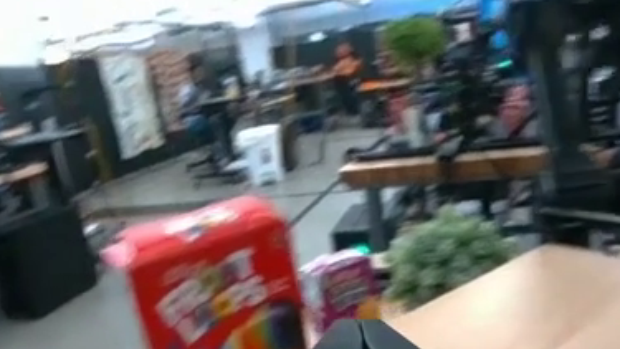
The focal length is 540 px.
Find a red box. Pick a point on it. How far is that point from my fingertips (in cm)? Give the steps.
Where the fingertips would meet: at (363, 344), depth ~ 11.0 cm
Red box: at (205, 260), depth ~ 22.1 cm
Ahead = object depth - fingertip depth = 22.1 - 11.0 = 11.1 cm
Right of the fingertips ~ -5.5 cm
Down from the fingertips ~ -1.5 cm
Straight-line distance = sqrt(ahead**2 + right**2 + down**2) = sqrt(11.1**2 + (-5.5)**2 + (-1.5)**2) = 12.5 cm
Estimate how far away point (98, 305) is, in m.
3.184
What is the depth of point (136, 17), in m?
5.145
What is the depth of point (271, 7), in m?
5.171
